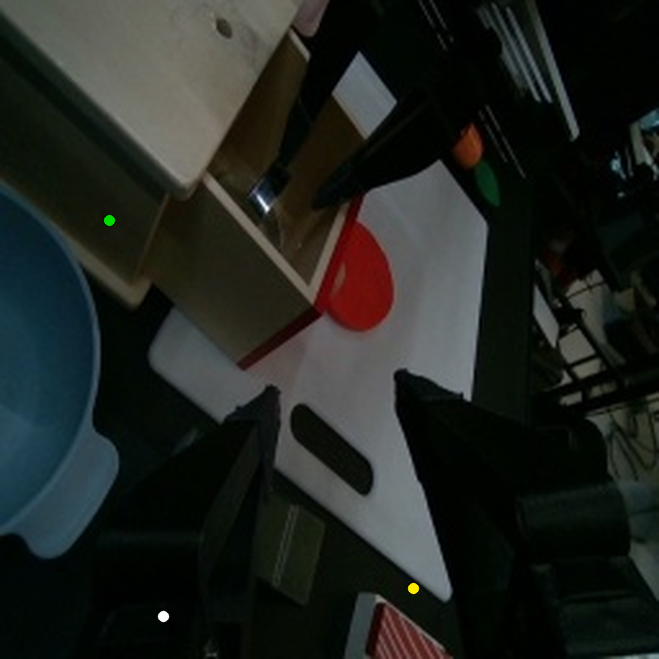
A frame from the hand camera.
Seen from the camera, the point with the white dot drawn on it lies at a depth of 6.8 cm.
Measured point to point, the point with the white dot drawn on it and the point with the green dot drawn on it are 17.0 cm apart.
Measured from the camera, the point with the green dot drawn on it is 19.7 cm away.
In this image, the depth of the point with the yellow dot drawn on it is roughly 30.6 cm.
